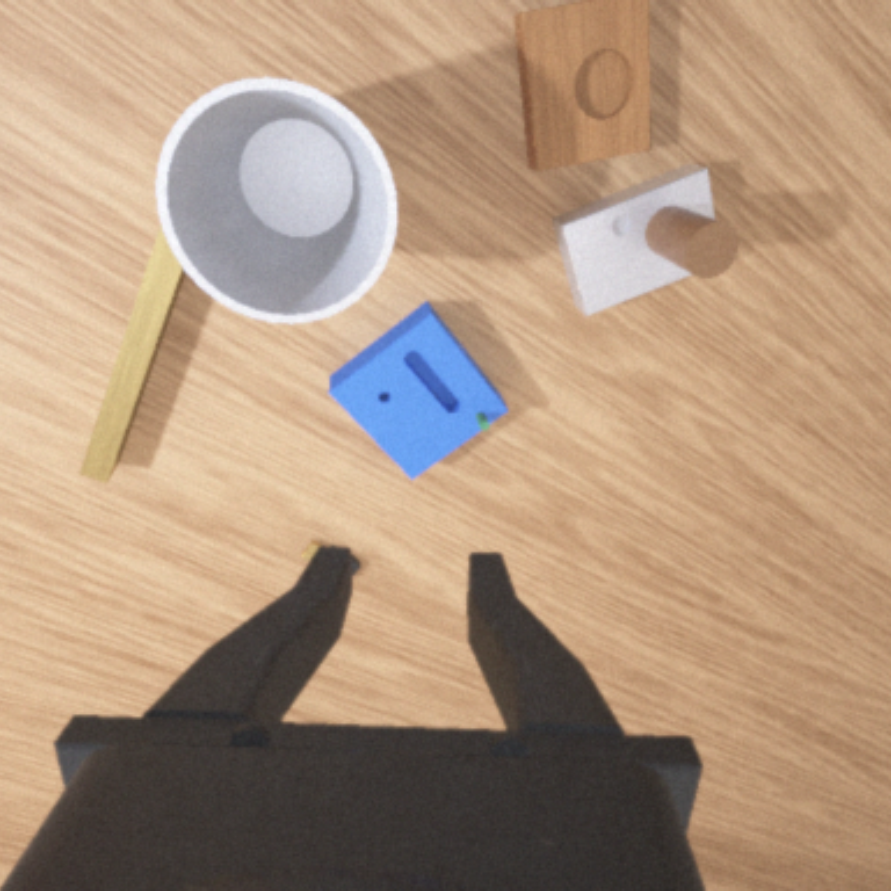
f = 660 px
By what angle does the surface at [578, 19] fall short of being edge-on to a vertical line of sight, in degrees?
90
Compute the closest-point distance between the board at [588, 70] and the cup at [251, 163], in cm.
7.7
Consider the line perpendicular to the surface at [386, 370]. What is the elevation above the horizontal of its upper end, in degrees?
89
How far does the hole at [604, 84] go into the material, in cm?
0.7
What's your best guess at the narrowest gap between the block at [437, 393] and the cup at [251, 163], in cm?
5.1
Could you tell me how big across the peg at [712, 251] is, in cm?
2.4
